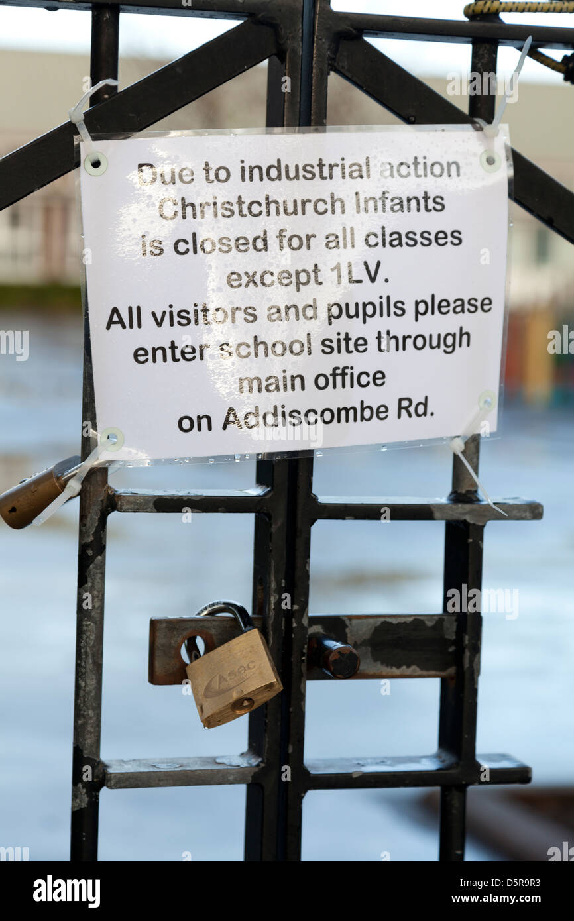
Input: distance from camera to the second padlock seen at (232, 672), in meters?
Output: Its depth is about 1.055 meters.
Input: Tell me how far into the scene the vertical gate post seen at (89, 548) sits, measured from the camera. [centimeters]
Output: Looks like 106.3 centimeters.
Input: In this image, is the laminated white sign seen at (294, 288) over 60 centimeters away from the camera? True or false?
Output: True
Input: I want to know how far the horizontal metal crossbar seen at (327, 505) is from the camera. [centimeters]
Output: Its depth is about 110.3 centimeters.
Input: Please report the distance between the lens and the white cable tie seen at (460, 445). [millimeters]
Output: Approximately 1128 millimeters.
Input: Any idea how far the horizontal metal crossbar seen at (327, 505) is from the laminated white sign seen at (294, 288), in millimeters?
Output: I'd say 156 millimeters.
